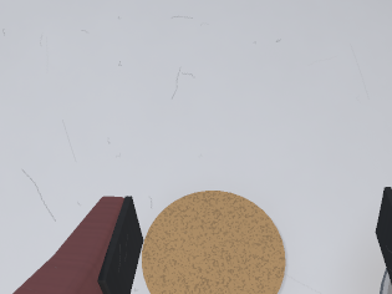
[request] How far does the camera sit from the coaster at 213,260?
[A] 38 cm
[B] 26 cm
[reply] B
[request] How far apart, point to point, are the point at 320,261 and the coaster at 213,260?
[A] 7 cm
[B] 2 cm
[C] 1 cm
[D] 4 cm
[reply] A
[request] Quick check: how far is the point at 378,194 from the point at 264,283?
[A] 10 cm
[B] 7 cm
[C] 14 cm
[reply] A
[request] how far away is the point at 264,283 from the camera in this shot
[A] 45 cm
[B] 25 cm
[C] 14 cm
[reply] B
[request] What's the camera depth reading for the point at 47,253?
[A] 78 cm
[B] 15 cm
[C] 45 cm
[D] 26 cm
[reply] D
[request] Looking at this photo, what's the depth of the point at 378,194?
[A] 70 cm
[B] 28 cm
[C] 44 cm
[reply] B
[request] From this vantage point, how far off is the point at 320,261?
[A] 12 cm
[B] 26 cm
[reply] B
